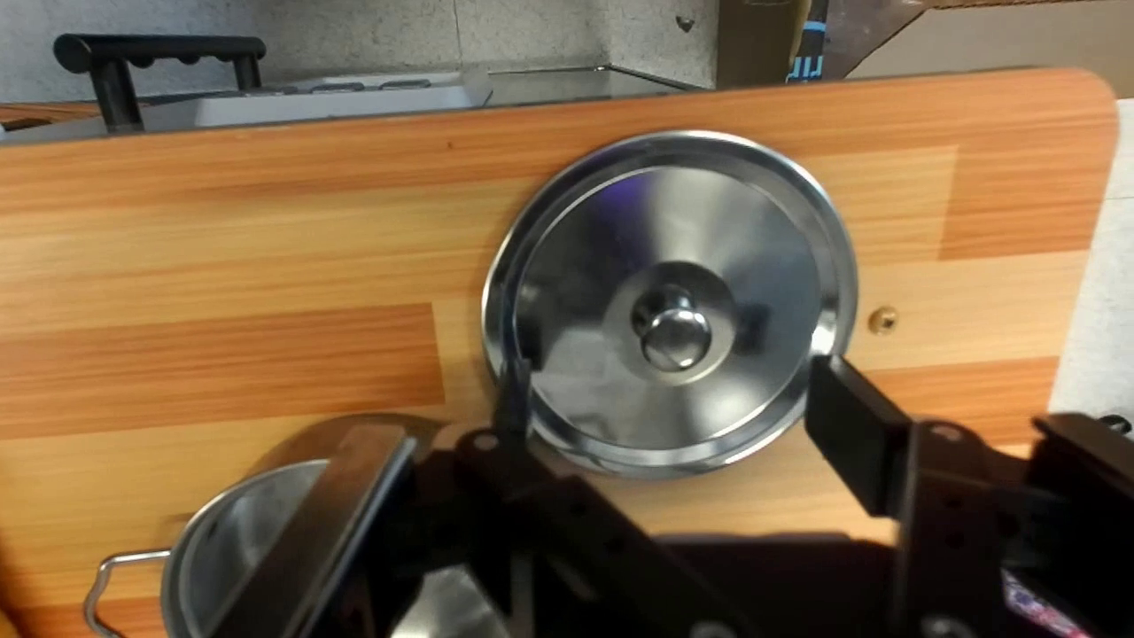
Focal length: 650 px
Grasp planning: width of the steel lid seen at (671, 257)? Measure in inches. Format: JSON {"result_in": 4}
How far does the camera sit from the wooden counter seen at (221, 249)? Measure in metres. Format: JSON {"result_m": 0.16}
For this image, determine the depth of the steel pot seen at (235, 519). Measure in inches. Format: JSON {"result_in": 7}
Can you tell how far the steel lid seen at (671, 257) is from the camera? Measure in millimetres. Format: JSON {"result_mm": 161}
